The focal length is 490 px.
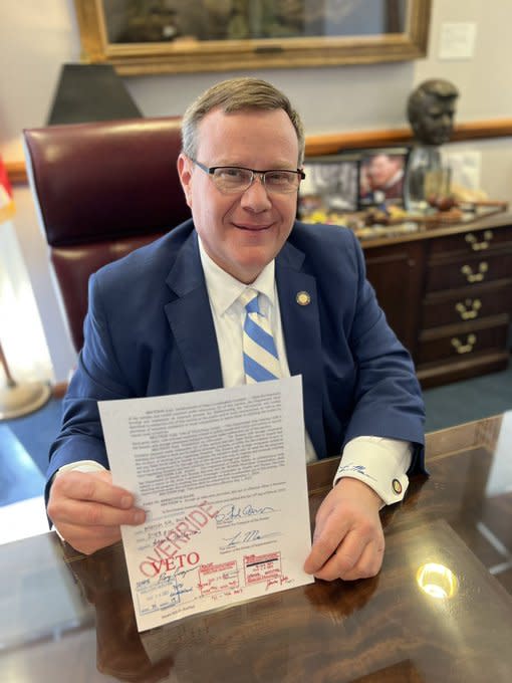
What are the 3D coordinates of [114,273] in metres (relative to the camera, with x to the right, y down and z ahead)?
(-0.27, -0.13, 0.94)

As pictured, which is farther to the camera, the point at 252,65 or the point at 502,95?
the point at 502,95

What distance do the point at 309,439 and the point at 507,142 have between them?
2484 mm

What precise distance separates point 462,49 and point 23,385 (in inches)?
108

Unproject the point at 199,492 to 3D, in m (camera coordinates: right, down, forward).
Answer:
(-0.07, 0.17, 0.57)

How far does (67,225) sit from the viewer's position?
1279mm

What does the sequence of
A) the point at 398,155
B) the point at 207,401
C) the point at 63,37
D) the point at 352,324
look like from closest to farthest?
the point at 207,401, the point at 352,324, the point at 63,37, the point at 398,155

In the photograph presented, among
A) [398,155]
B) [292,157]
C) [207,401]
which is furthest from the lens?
[398,155]

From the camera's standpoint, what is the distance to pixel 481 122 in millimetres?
2600

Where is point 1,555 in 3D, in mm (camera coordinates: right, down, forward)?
(-379, 319, 732)

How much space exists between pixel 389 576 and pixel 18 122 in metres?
2.11

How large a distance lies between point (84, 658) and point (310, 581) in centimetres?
29

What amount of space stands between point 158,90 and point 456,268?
1.54 metres

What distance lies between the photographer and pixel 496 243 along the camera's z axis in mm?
2299

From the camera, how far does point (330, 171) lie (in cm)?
225

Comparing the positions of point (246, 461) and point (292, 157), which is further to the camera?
point (292, 157)

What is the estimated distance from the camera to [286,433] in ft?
1.90

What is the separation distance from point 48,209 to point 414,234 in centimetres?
149

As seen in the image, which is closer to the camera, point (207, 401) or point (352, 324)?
point (207, 401)

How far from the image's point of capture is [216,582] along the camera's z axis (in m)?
0.62

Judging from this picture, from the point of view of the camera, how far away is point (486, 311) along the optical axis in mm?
2484

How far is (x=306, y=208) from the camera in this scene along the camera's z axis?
2.21 m

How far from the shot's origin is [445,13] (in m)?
2.31
